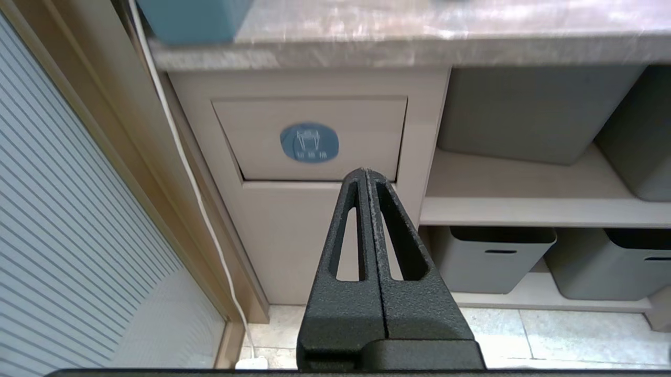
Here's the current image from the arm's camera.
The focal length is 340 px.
What's the minimum gripper opening that fits around the blue oval sticker near [309, 142]? Measure in centimeters.

Roughly 10 centimeters.

Give an estimate of the distance between the slatted door near [68, 235] and the blue oval sticker near [309, 142]. Measure in centimeters.

Roughly 37 centimeters.

Between the slatted door near [68, 235] and the blue oval sticker near [309, 142], which is further from where the shot was taken?

The blue oval sticker.

